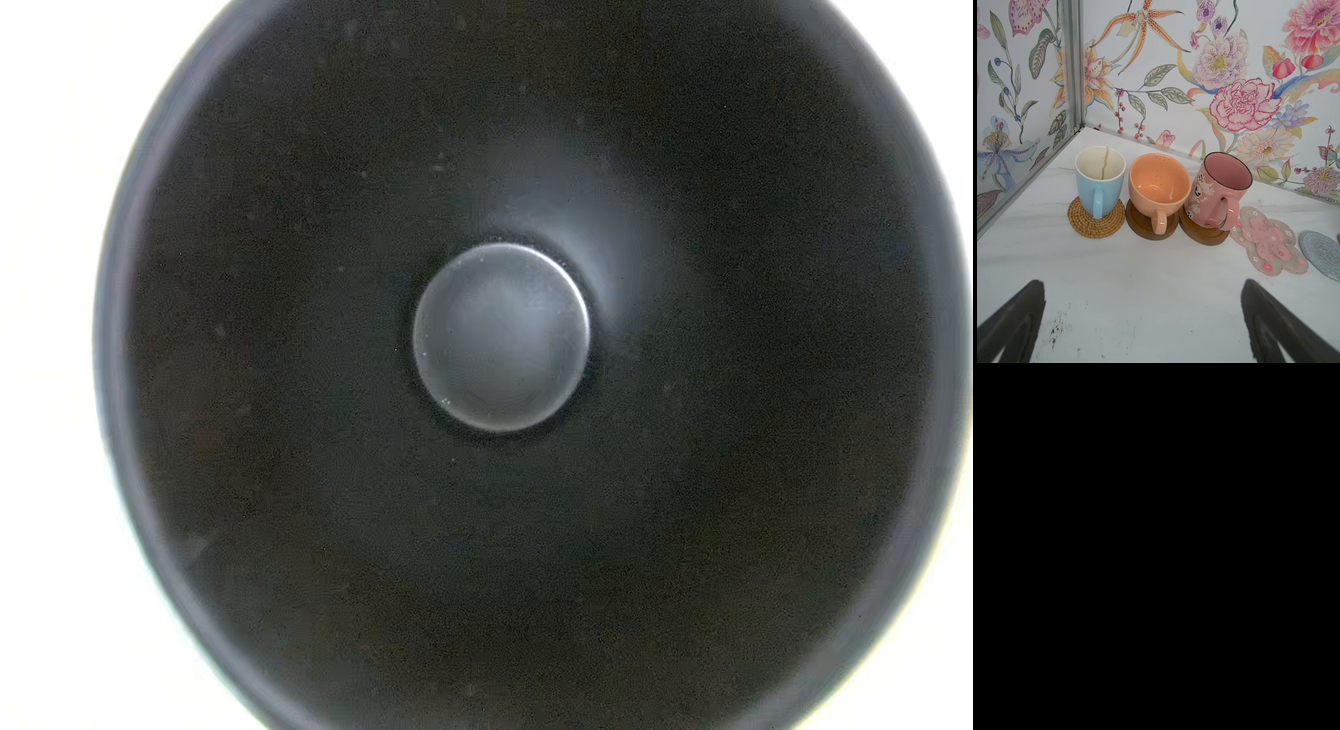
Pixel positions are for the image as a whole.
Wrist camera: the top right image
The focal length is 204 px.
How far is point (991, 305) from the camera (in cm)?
26.7
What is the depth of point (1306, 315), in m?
0.333
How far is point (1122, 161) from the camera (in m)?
0.351
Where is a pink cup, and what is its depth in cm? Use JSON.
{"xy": [1220, 185], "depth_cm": 32.7}
